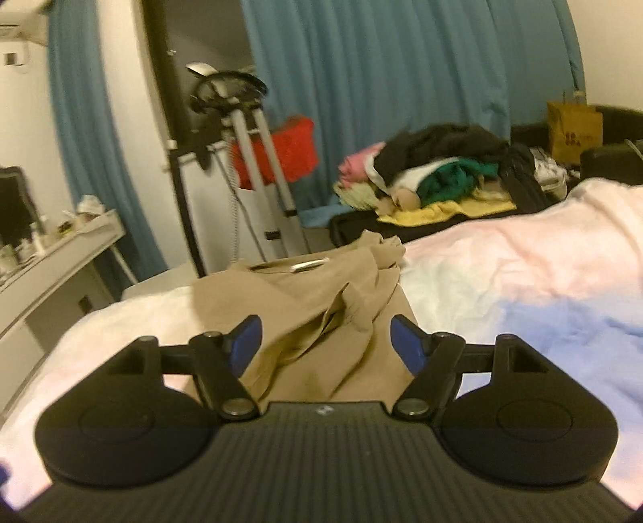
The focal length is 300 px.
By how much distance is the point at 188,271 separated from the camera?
3.932ft

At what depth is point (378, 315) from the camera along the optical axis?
281 millimetres

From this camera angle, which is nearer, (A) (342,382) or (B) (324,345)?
(A) (342,382)

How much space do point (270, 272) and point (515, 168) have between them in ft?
2.93

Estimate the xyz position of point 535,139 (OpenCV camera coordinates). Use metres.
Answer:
(1.050, -0.556, 1.152)

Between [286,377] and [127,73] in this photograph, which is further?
[127,73]

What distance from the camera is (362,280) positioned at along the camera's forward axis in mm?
322

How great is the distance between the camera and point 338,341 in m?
0.26

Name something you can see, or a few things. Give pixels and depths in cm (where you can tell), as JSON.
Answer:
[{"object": "soft pink quilt", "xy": [523, 274], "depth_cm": 29.5}, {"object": "grey stand", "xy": [244, 144], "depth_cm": 80.7}, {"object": "brown paper bag", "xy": [575, 129]}, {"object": "red bag", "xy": [289, 149], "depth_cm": 97.7}]

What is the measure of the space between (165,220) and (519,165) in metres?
1.75

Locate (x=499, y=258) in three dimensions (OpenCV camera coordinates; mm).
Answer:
(217, 10, 330)

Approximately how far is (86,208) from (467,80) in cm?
204.0

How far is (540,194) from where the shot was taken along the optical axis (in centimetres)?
78.2

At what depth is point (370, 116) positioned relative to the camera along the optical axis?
4.061 ft

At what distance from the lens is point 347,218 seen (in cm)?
106.5

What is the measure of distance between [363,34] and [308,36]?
24.7 centimetres

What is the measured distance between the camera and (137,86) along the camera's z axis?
1232 millimetres

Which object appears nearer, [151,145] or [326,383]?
[326,383]
